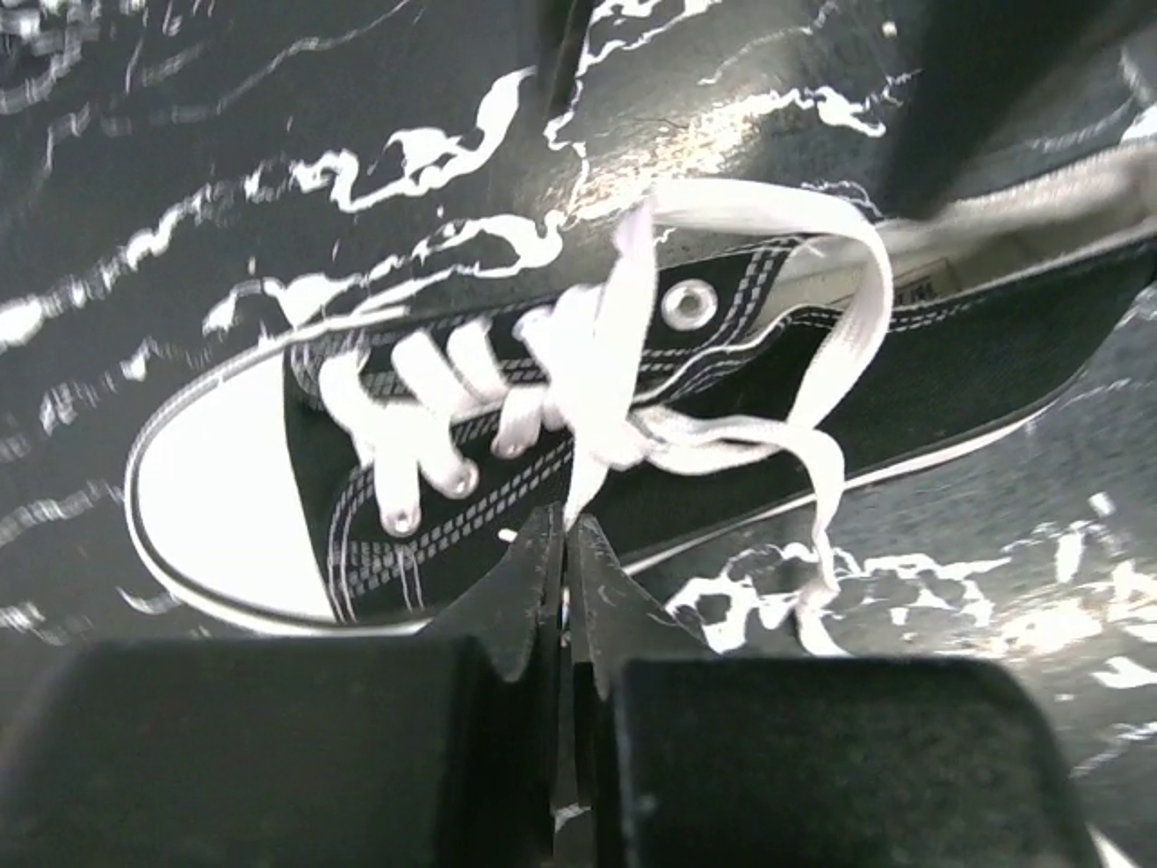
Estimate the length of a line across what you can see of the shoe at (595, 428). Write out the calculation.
Actual size ≈ 23.2 cm
Edge pixels: (129, 467), (1059, 391)
Size in the image = sqrt((1059 - 129)^2 + (467 - 391)^2) = 933 px
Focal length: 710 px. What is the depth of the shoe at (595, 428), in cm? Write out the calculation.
Distance from the camera = focal length * actual size / size in the image = 710 * 23.2 / 933 = 17.7 cm
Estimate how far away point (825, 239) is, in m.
0.137
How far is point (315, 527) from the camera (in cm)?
17.1
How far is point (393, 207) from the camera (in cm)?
22.6
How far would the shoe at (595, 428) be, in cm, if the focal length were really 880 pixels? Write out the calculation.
Distance from the camera = focal length * actual size / size in the image = 880 * 23.2 / 933 = 21.9 cm
